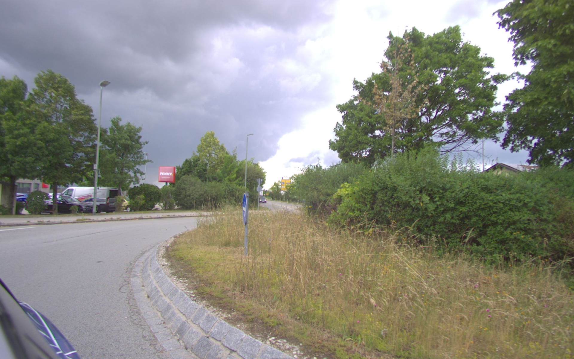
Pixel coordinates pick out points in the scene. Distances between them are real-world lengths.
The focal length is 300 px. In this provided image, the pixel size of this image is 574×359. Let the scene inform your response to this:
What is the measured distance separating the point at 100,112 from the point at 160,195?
860cm

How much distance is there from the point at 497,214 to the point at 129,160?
26901 millimetres

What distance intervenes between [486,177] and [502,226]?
778mm

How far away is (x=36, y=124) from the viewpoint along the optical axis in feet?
55.3

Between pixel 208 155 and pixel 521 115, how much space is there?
30748mm

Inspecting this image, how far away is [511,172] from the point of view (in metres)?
4.59

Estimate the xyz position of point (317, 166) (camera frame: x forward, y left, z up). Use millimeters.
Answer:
(9406, -1083, 371)

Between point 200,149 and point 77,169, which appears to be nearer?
point 77,169

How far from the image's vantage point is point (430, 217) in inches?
197

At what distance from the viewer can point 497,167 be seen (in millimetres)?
4876

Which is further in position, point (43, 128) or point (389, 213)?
point (43, 128)

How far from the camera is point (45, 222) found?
48.6ft

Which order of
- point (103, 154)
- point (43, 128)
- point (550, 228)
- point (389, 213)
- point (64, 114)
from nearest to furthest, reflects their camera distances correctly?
point (550, 228) → point (389, 213) → point (43, 128) → point (64, 114) → point (103, 154)

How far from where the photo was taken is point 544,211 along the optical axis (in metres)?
4.33

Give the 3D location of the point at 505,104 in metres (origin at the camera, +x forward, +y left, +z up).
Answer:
(12.00, -8.98, 2.89)

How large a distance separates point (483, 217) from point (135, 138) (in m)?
24.7

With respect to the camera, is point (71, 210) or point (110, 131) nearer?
point (71, 210)

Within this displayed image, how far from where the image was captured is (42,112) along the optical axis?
17.0 m

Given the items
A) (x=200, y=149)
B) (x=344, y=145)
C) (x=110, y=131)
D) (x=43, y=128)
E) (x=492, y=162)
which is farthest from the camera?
(x=200, y=149)

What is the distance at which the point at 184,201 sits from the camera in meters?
25.9

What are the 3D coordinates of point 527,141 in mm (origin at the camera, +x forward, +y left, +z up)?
(11818, -9701, 1404)

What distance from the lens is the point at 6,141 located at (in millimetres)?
15298

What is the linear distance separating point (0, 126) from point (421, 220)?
21.7 meters
